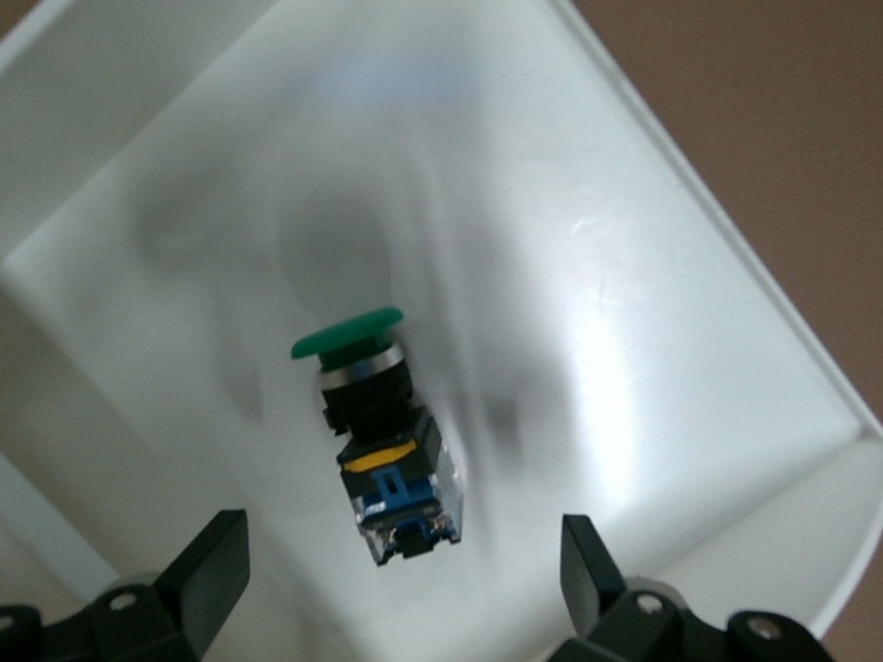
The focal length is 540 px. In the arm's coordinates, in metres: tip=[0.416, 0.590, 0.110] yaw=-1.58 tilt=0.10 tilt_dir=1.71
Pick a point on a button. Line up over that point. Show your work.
Button: pixel (377, 433)
Going straight down, the gripper lands at: (412, 519)
Offset right in the picture ≈ -0.012 m
Offset up in the picture ≈ 0.026 m
Picture right, in the arm's axes = (cos(yaw), sin(yaw)) = (cos(-1.58), sin(-1.58)) = (-0.009, -1.000)
Picture up, in the arm's axes = (-sin(yaw), cos(yaw)) = (1.000, -0.009)
Move = offset right × picture right + offset up × picture up = -0.012 × (-0.009, -1.000) + 0.026 × (1.000, -0.009) = (0.026, 0.012) m
New position = tip + move = (0.416, 0.590) + (0.026, 0.012) = (0.442, 0.602) m
Distance to move = √(0.026² + 0.012²) = 0.029 m
Lined up before moving (within 0.02 m)? 0.029 ≥ 0.02, so no
